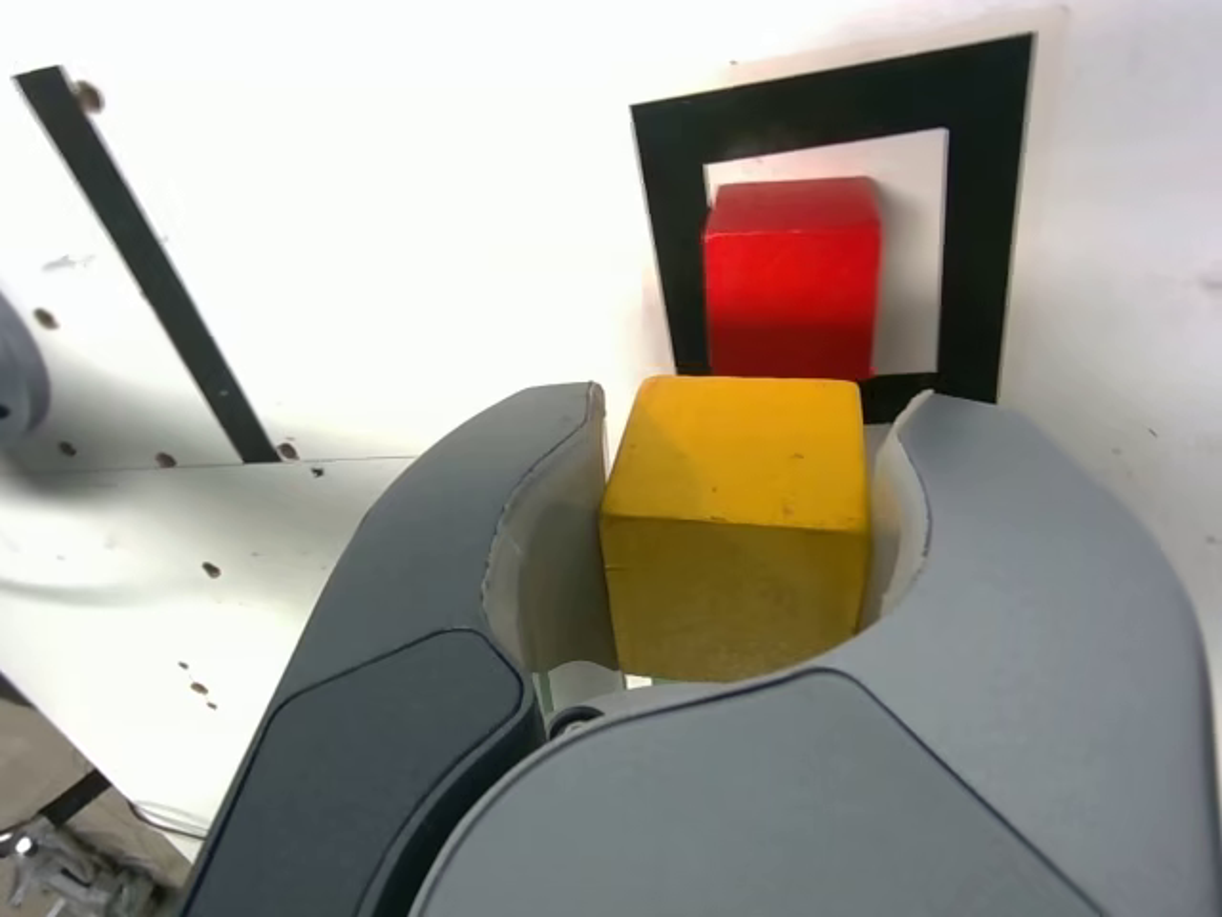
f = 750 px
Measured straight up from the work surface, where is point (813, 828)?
18.4 centimetres
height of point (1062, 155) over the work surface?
0.0 centimetres
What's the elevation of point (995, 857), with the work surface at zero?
18.4 centimetres
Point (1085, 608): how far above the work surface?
15.9 centimetres
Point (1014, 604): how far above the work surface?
16.0 centimetres
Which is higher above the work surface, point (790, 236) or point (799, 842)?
point (799, 842)
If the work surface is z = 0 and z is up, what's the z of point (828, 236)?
4.0 centimetres
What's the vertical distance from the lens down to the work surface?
21.2 centimetres
